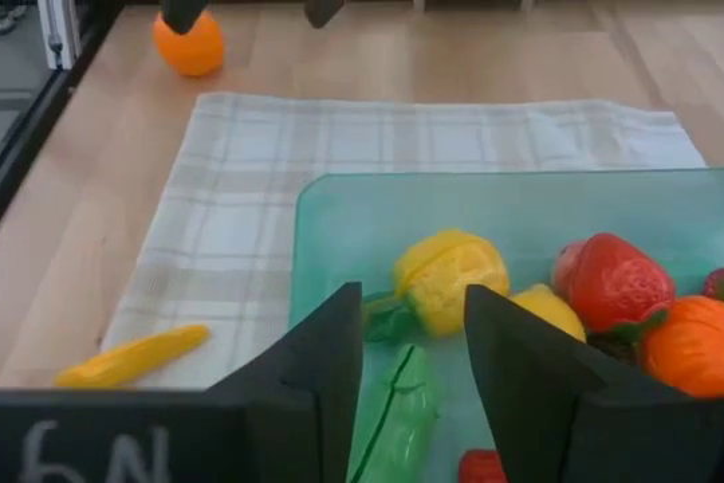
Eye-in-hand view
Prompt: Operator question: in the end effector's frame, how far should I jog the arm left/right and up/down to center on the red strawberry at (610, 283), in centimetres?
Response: right: 9.7cm and down: 3.2cm

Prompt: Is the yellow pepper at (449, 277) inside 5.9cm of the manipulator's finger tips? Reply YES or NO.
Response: NO

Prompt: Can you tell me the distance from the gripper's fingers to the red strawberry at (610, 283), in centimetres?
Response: 13.0cm

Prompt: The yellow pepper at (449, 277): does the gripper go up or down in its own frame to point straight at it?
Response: down

